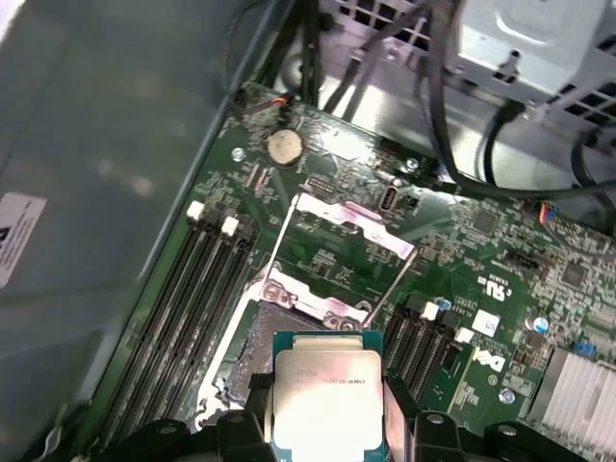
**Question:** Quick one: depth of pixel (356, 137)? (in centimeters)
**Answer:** 22.4 cm

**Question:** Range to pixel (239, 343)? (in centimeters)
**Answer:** 21.3 cm

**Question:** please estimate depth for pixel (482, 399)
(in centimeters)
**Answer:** 21.2 cm

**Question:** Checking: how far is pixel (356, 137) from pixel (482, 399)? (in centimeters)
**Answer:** 16.5 cm

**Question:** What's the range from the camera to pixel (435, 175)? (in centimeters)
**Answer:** 21.1 cm

